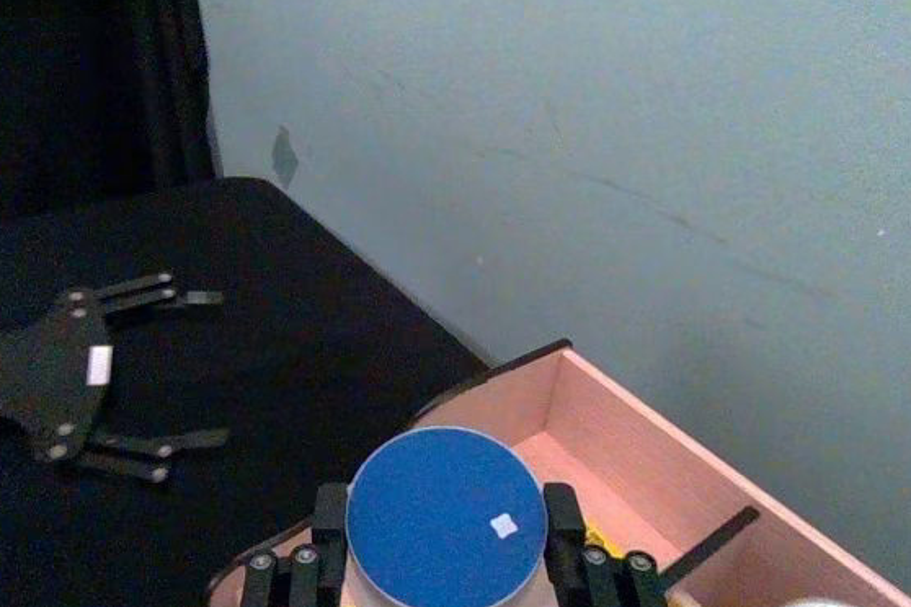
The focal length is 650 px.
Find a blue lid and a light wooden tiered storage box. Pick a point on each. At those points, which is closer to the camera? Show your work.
Blue lid: at (446, 513), depth: about 15.1 cm
Light wooden tiered storage box: at (653, 491), depth: about 28.5 cm
Compare the depths: 15.1 < 28.5
Closer to the camera: blue lid
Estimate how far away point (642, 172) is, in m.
0.35
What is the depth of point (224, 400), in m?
0.47
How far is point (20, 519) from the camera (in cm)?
37.6
